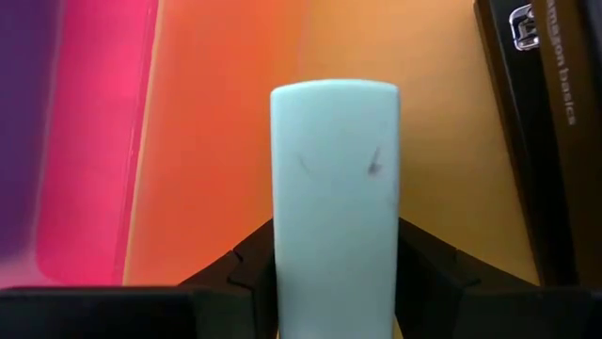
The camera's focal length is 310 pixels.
1. does pixel (x=208, y=85) sit further than 0.3 m away from the lens
Answer in JSON.
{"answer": false}
2. Can you estimate how far pixel (x=23, y=46) is from pixel (x=195, y=281)? Measure in m. A rough figure will do. Answer in JSON.
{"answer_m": 0.22}
3. Estimate the camera's range to pixel (x=349, y=282). Measure in m. A rough figure will do. Answer in JSON.
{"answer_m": 0.07}
4. Give me the range from the camera to pixel (x=22, y=247). Measure in m. A rough figure will do. Answer in JSON.
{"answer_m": 0.20}
5. What depth does the camera see pixel (x=195, y=281) at? Measure in m. A rough figure will do. Answer in JSON.
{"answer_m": 0.06}
6. Estimate how far pixel (x=121, y=156) lies from pixel (x=176, y=199) in the physical scene. Measure in m. A rough figure will do. Answer in JSON.
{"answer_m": 0.05}
7. Quick one: depth of pixel (x=23, y=46)? Measure in m. A rough figure will do. Answer in JSON.
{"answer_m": 0.19}
